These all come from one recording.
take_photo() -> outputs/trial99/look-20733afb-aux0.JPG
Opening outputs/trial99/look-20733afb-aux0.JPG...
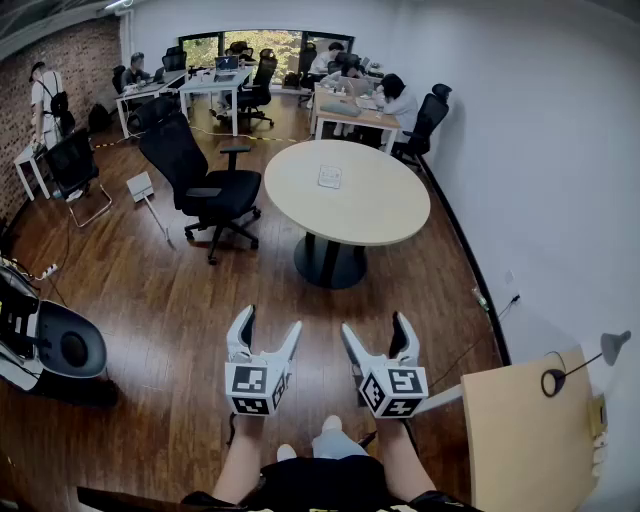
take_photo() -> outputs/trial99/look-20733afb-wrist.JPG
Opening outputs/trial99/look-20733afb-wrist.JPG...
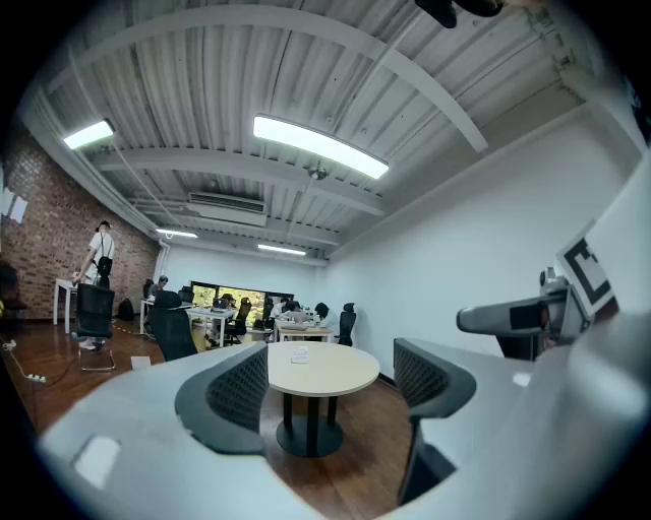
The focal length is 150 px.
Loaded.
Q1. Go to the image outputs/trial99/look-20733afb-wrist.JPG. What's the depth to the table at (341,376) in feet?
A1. Approximately 2.5 feet.

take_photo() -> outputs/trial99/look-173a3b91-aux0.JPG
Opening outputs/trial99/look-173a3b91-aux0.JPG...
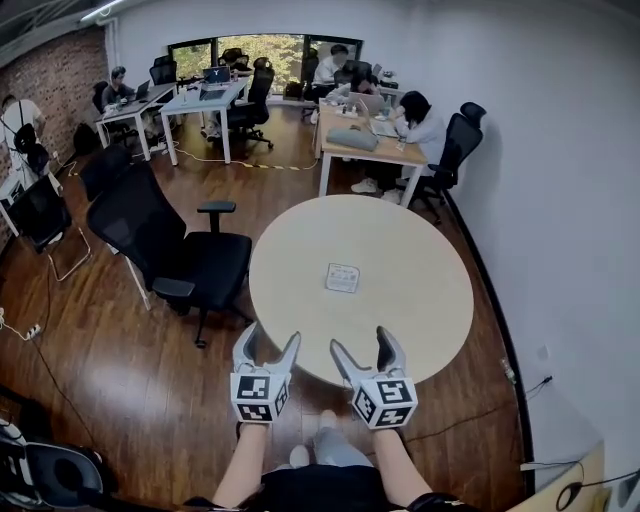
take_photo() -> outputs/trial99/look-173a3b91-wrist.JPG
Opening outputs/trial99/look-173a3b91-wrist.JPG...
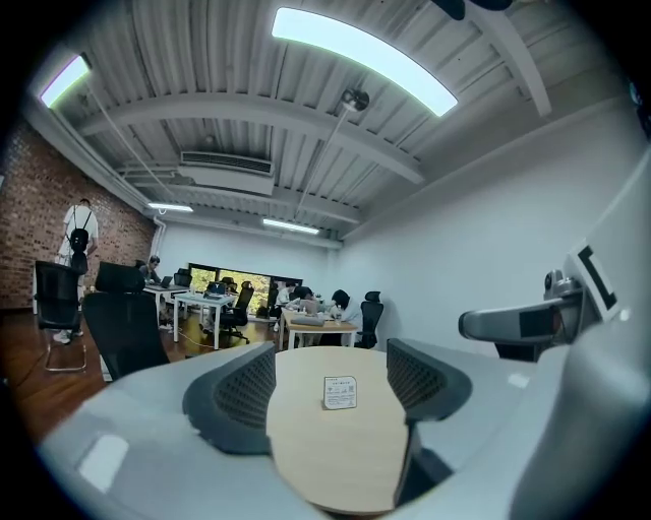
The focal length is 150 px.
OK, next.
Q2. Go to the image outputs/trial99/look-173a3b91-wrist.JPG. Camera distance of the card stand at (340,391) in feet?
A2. It's about 1.4 feet away.

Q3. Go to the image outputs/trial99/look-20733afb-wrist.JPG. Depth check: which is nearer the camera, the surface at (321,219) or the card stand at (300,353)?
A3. The closer one is the card stand at (300,353).

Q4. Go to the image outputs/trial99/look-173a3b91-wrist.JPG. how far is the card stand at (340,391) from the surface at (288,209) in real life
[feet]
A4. Somewhere around 12.0 feet.

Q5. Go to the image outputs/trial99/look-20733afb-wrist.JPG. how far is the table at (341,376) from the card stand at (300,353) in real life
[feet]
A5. Just about 1.1 feet.

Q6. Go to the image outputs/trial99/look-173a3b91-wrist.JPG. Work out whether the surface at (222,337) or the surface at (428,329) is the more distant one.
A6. The surface at (222,337) sits farther back.

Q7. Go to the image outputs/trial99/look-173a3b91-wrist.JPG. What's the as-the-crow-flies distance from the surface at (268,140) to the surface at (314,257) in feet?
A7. 10.9 feet or so.

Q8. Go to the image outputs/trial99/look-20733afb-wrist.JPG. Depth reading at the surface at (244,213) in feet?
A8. Roughly 8.2 feet.

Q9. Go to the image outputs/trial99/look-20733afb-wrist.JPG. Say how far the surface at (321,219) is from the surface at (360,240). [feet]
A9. Just about 3.1 feet.

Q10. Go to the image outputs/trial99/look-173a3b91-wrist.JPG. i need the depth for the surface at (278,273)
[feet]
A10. It's roughly 13.9 feet from the lens.

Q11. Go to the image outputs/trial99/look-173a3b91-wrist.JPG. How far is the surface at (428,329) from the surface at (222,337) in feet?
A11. Estimated: 10.3 feet.

